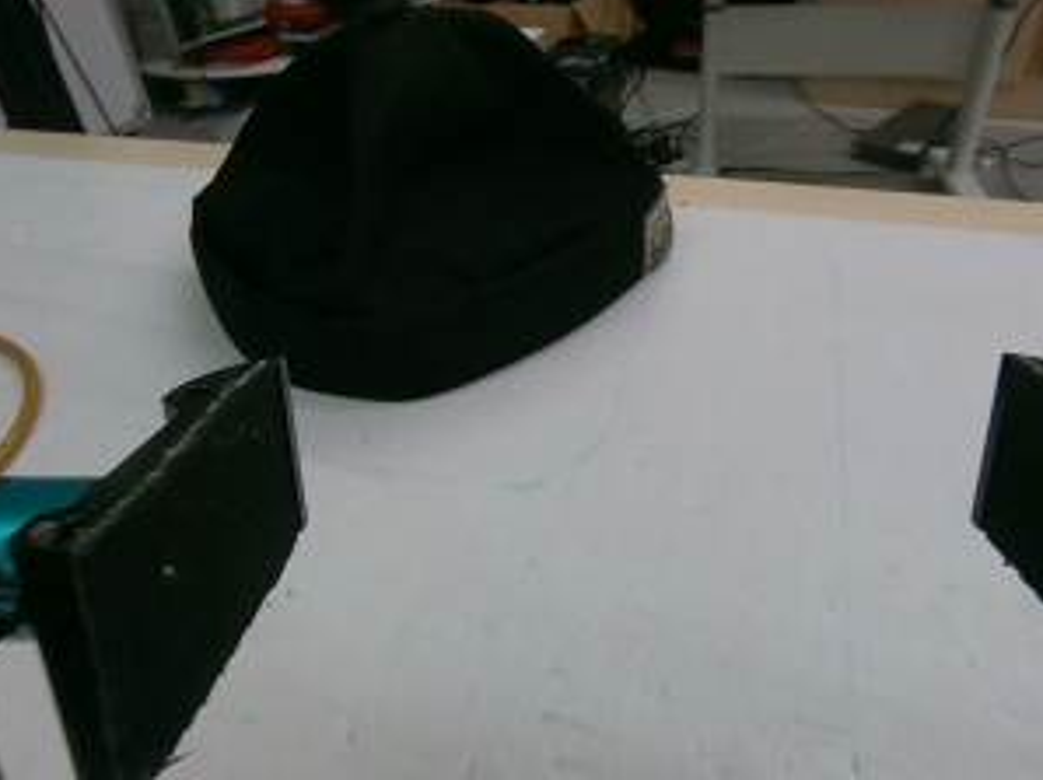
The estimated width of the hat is 161 mm.
